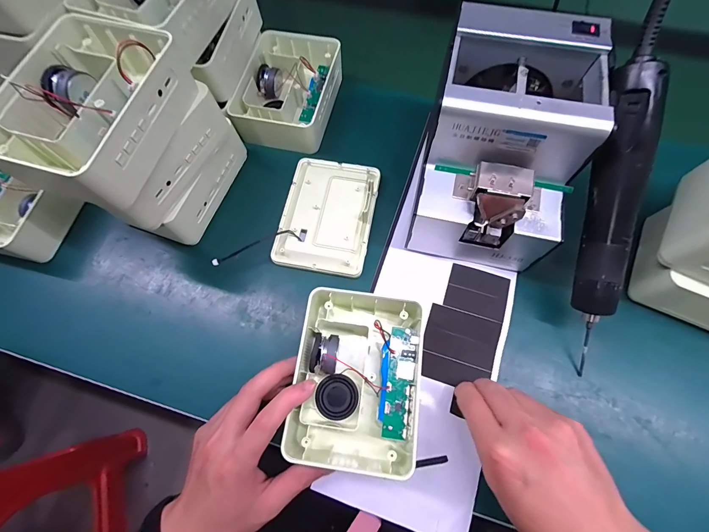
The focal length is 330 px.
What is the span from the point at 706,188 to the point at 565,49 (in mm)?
162

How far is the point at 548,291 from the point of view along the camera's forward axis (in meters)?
0.351

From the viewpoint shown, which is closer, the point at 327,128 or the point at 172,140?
the point at 172,140

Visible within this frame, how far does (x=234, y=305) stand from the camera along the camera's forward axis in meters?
0.352

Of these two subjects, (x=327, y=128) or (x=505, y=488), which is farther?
(x=327, y=128)

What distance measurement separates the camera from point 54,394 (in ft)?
3.283

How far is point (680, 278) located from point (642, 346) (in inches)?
2.97

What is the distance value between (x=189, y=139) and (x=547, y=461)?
38.0 centimetres

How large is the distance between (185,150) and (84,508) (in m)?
1.283

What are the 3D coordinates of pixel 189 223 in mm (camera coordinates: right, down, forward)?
(-175, -45, 354)

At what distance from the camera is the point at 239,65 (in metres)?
0.388

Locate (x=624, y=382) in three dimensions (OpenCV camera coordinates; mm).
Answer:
(252, 109, 312)

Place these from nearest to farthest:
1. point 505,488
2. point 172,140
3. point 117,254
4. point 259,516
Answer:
point 505,488 → point 259,516 → point 172,140 → point 117,254

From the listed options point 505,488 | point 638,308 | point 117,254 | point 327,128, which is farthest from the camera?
point 327,128

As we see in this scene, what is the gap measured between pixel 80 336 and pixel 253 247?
0.651 ft

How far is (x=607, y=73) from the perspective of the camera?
0.259 metres

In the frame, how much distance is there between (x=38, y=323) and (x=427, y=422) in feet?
1.336

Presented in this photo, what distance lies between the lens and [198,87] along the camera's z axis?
30.3cm

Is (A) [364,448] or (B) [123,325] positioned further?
(B) [123,325]

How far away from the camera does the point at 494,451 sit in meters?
0.225

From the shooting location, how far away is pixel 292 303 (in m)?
0.352

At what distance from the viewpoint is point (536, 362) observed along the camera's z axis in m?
0.325

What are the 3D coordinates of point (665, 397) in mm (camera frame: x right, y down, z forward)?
(289, 122, 309)
